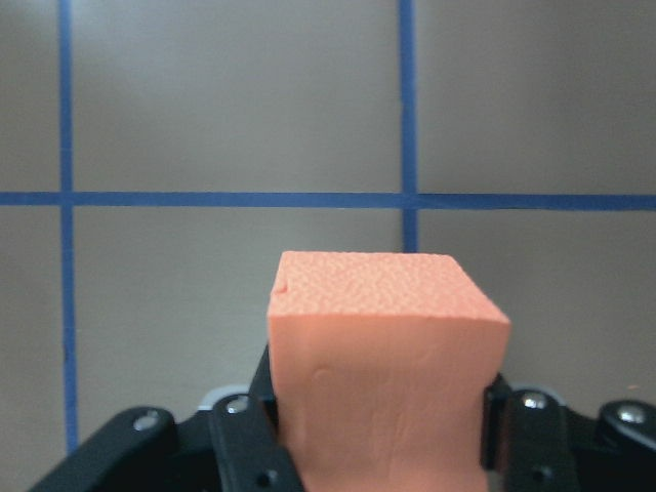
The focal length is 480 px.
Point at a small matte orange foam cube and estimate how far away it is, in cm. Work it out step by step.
Pixel: (387, 340)
Endpoints: (272, 372), (497, 372)
Size in the image = 497 - 272 = 225 px
Actual size ≈ 5.5 cm
Depth = focal length · actual size / size in the image = 480 · 5.5 / 225 = 11.7 cm
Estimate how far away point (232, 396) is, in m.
0.114
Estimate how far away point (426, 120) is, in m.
0.305
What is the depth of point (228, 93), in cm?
32.3
